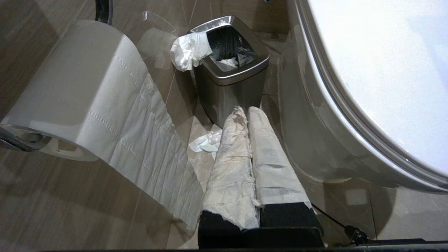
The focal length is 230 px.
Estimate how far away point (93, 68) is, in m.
0.16
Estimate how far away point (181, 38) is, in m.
0.58
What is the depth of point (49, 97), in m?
0.15
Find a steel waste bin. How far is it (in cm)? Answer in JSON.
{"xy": [229, 75], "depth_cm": 58.6}
